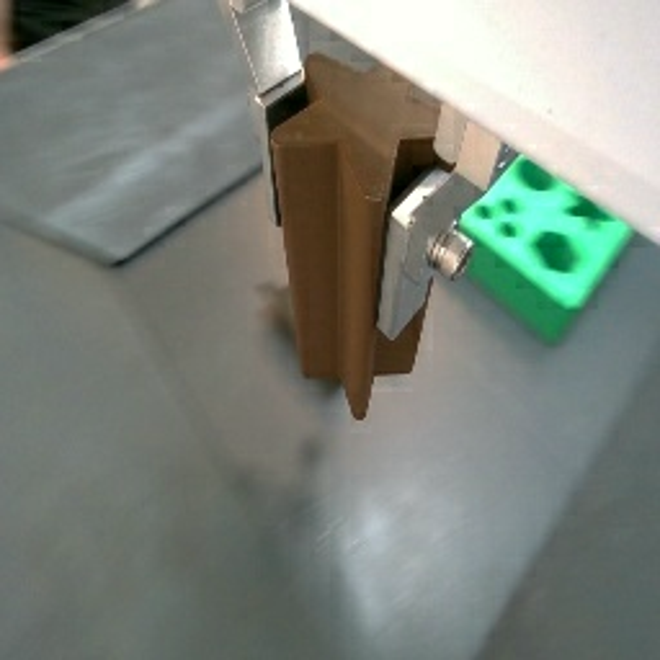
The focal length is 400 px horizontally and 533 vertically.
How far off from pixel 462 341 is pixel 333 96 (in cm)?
36.3

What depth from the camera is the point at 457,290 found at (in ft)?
1.579

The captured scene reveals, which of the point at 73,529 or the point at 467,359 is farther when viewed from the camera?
the point at 467,359

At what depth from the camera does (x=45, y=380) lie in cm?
33.4

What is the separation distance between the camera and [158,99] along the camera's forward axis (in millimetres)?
539

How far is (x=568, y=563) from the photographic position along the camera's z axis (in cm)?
31.6

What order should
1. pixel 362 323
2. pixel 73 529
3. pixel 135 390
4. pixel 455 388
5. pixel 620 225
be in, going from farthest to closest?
pixel 620 225 → pixel 455 388 → pixel 135 390 → pixel 73 529 → pixel 362 323

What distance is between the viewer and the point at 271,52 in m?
0.125

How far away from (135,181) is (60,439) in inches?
12.21

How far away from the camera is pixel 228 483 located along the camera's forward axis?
1.204 feet

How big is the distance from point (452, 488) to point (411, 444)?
4.8 centimetres

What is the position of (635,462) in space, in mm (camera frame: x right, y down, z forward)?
(272, 87, 346)

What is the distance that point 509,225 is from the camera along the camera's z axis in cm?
46.1

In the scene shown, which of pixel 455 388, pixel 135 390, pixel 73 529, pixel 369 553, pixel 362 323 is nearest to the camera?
pixel 362 323

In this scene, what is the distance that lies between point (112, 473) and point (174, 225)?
311 millimetres

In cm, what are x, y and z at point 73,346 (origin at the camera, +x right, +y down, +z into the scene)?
(-23.7, 1.2, 37.9)

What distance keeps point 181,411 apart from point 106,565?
152 mm

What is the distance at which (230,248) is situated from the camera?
0.529 metres

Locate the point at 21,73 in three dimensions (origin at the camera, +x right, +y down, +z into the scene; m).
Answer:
(-0.360, -0.230, 0.478)

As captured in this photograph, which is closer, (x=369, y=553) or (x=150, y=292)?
(x=369, y=553)

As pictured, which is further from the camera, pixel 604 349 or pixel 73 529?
pixel 604 349

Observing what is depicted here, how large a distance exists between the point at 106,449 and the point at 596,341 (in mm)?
494

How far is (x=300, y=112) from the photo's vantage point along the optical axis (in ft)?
0.443
